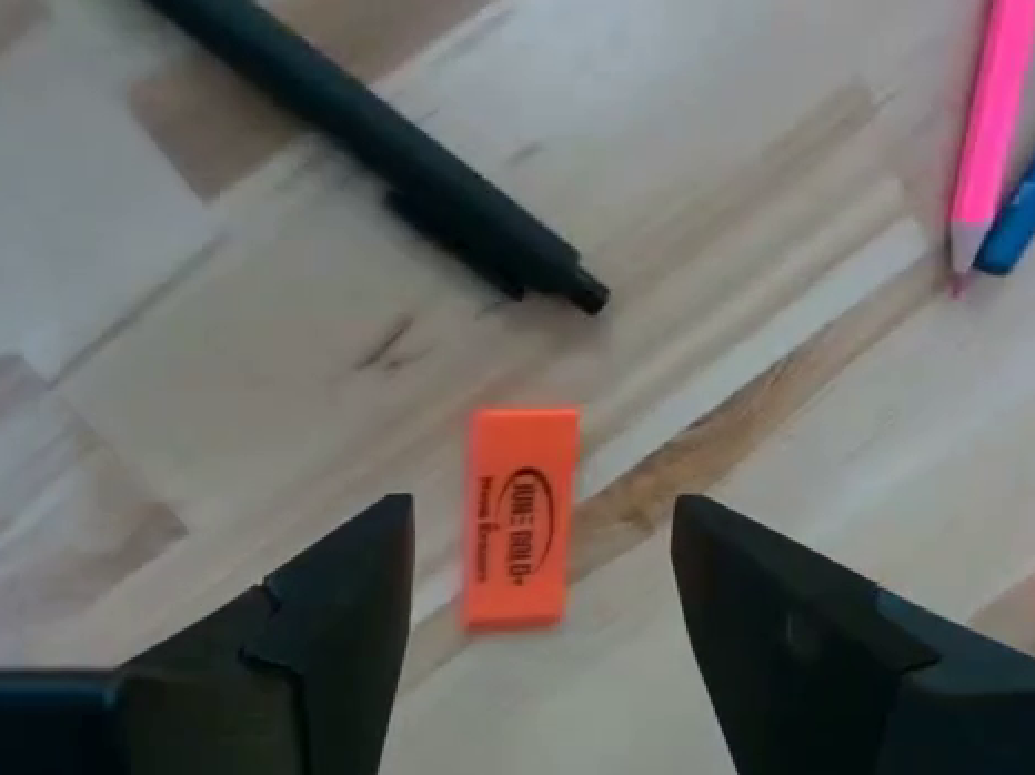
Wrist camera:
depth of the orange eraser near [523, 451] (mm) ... 138
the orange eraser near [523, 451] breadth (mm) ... 21
